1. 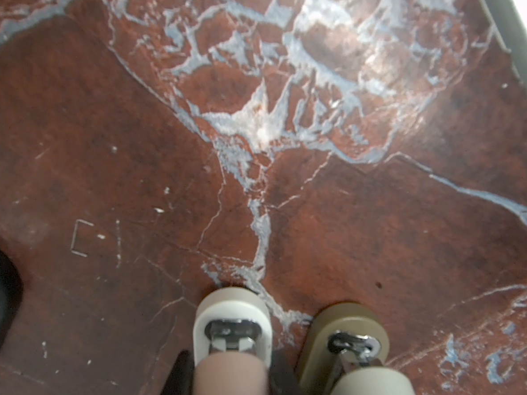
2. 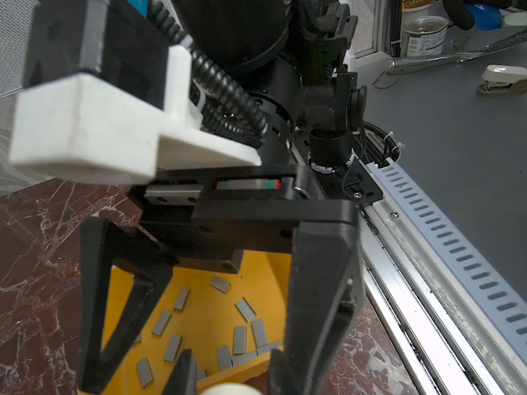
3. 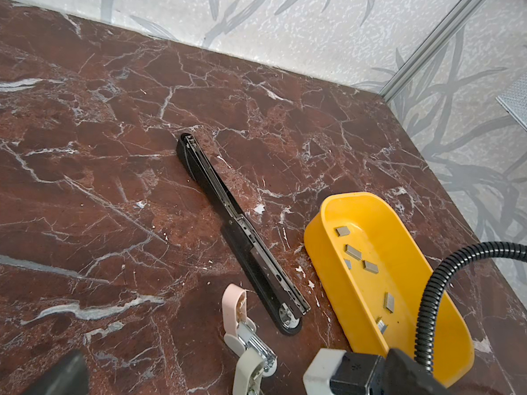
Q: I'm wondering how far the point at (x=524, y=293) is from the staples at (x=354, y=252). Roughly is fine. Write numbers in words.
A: Fifty centimetres.
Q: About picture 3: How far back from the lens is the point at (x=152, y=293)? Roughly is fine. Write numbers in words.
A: Thirty-one centimetres.
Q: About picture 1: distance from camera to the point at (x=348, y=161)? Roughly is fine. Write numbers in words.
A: Ten centimetres.
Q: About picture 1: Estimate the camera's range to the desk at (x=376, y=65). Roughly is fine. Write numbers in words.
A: Nine centimetres.
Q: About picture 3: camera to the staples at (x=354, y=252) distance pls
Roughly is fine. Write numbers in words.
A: Forty-nine centimetres.
